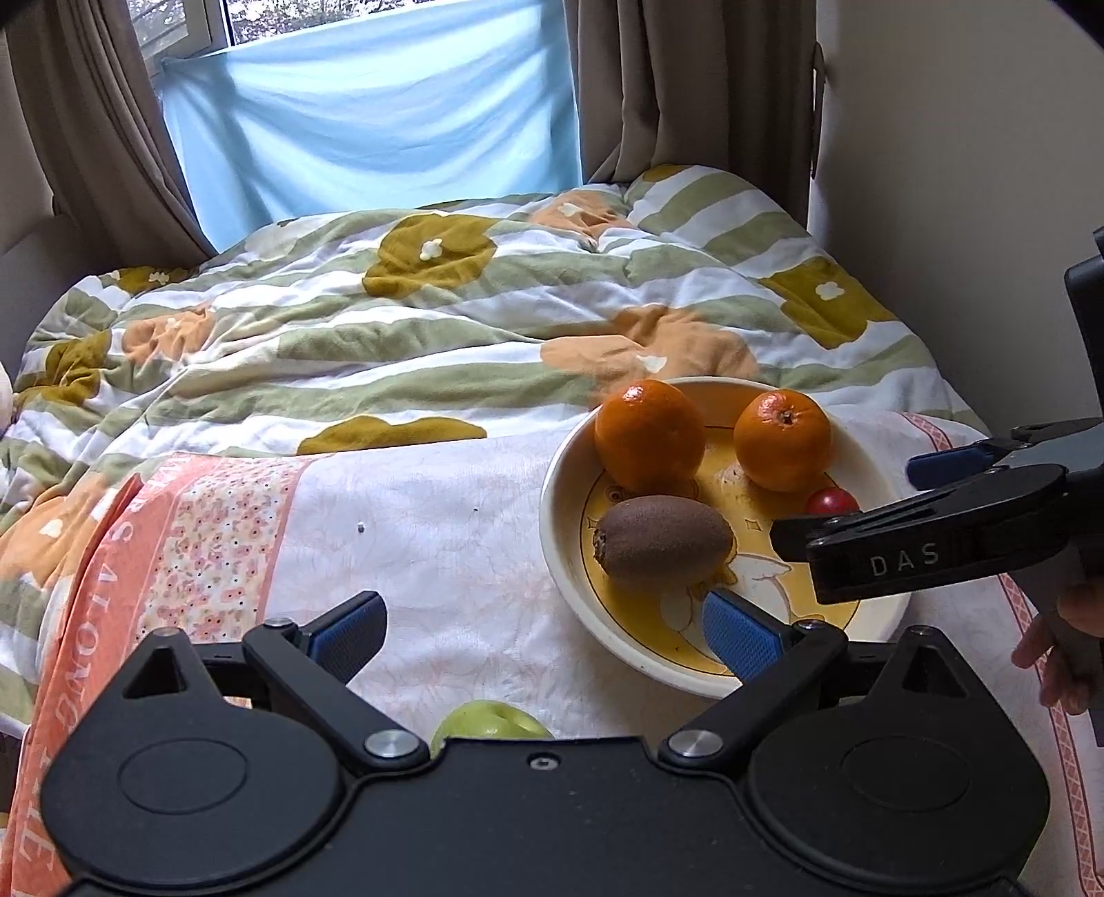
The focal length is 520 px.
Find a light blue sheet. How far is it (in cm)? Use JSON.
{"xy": [439, 101], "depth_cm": 108.5}
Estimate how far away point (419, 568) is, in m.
0.276
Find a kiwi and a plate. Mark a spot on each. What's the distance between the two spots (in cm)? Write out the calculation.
Kiwi: pixel (649, 540), depth ≈ 22.9 cm
Plate: pixel (653, 631), depth ≈ 23.4 cm
Offset across the image ≈ 4.4 cm
Depth offset = 23.4 - 22.9 = 0.5 cm
Total distance = √(offset across the image² + depth offset²) = √(4.4² + 0.5²) = 4.4 cm
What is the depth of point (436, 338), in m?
0.727
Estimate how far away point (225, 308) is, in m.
0.838
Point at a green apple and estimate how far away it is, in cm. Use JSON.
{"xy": [477, 717], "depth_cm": 17.7}
